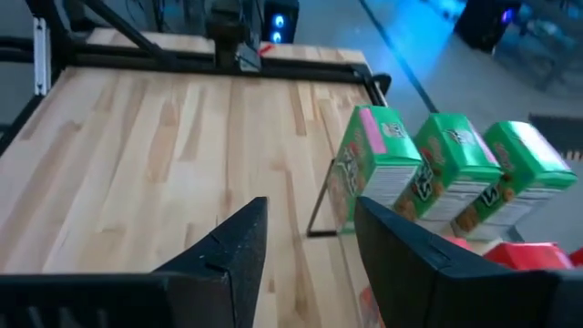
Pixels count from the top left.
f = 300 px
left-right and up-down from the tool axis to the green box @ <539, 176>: right: 20 centimeters, down: 4 centimeters
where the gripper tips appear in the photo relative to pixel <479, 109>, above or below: below
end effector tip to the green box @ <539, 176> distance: 25 centimeters
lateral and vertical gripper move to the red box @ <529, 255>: right: 15 centimeters, down: 7 centimeters
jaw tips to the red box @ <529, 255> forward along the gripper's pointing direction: 7 centimeters
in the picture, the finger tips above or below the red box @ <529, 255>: above
